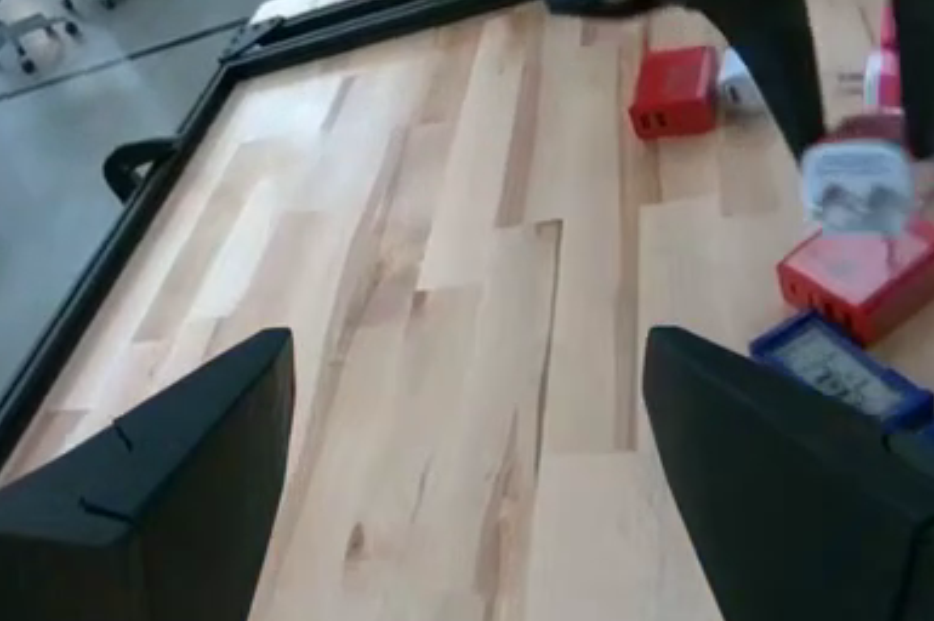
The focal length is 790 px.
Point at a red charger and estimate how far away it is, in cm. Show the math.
Position in the image: (862, 280)
Opposite edges: (816, 310), (930, 223)
Size in pixels = √((930 - 816)² + (310 - 223)²) = 143 px
Real size ≈ 5.9 cm
Distance = focal length · real size / size in pixels = 790 · 5.9 / 143 = 32.6 cm
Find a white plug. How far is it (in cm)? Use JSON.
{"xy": [738, 100], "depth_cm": 46.6}
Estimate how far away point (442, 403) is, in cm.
40.2
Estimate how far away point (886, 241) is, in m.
0.335
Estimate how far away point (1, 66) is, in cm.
475.8
